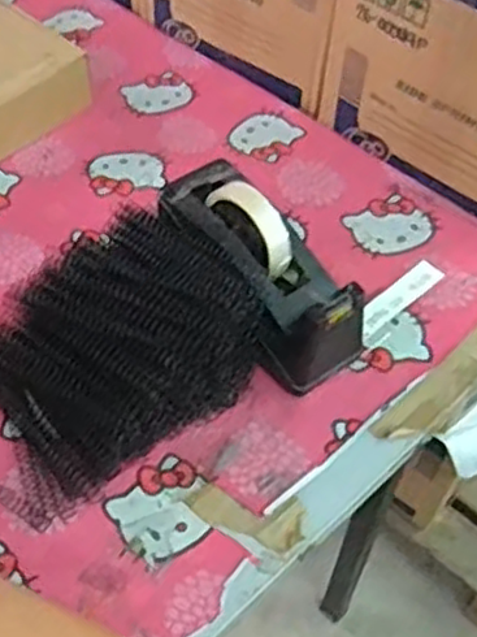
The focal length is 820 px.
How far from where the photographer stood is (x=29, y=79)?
828 mm

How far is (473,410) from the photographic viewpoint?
42.67 inches

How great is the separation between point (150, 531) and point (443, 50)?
1.613 ft

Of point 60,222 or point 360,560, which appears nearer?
point 60,222

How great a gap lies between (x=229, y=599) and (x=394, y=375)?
0.796 ft

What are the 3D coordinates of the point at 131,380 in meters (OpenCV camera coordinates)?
(-0.083, 0.048, 0.630)

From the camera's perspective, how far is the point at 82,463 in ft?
2.059

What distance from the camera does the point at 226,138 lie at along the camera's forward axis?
2.950 feet

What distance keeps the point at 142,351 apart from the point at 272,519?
159mm

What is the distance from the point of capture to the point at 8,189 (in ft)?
2.752

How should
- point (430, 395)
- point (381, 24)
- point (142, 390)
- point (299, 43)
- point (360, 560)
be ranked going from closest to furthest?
point (142, 390) → point (430, 395) → point (381, 24) → point (299, 43) → point (360, 560)

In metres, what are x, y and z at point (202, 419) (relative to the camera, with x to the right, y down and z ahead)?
(-0.031, 0.082, 0.673)

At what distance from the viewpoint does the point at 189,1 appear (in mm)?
961

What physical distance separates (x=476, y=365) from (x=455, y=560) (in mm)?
643

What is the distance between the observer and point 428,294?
2.524 ft

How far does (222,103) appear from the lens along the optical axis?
3.052 feet

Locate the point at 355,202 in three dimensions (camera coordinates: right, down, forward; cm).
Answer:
(11.6, -11.7, 83.8)

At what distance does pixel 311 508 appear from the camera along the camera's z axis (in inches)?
24.88

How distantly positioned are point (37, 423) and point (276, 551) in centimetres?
21.1

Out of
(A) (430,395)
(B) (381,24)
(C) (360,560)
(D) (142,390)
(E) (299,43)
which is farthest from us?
(C) (360,560)

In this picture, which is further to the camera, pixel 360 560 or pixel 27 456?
pixel 360 560

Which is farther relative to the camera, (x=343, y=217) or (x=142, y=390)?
(x=343, y=217)

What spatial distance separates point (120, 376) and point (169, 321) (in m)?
0.057
